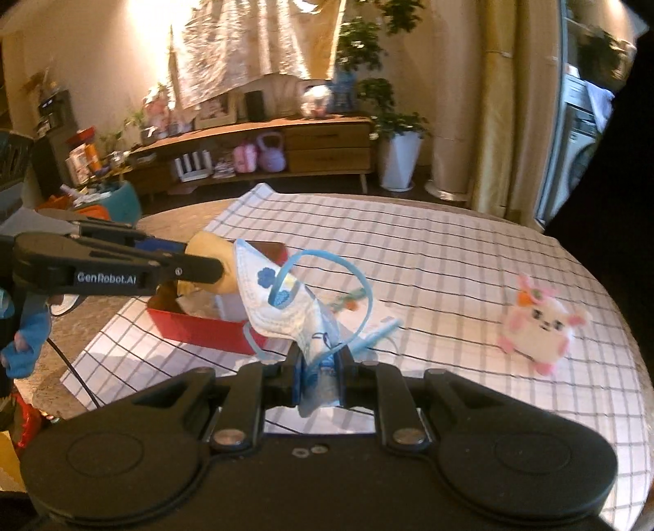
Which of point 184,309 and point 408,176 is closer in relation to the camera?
point 184,309

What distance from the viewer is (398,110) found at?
1.656 metres

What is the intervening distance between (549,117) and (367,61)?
106.5cm

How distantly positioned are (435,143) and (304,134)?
790 mm

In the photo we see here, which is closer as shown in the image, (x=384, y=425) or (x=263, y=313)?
(x=384, y=425)

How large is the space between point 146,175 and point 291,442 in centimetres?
235.9

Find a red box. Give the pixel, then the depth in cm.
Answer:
[204, 327], 36.8 cm

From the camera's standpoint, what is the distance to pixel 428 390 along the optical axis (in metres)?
0.081

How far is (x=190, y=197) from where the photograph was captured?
2018mm

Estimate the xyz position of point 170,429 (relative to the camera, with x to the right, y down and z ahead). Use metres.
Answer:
(-0.033, 0.033, 0.055)

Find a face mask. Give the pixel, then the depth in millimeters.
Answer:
[278,306], 138 millimeters

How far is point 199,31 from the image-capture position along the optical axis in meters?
1.392

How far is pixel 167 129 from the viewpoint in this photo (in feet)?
6.109

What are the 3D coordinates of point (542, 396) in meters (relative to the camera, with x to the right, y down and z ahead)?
(0.286, 0.151, 0.294)

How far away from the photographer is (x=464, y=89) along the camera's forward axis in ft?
4.200

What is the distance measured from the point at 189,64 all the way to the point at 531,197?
2267 millimetres

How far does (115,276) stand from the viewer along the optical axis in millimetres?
143

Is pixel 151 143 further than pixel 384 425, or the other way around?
pixel 151 143

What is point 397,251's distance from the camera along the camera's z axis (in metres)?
0.556
